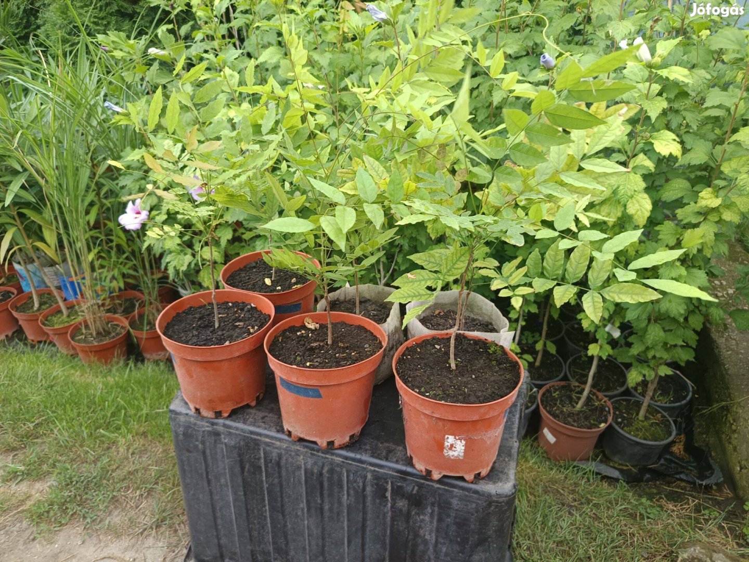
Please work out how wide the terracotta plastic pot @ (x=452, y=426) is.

0.197 metres

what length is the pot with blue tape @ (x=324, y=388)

0.215 metres

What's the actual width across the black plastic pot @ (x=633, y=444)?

0.161 metres

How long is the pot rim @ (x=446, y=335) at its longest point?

0.221 metres

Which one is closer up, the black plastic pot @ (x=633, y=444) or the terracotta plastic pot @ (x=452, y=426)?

the terracotta plastic pot

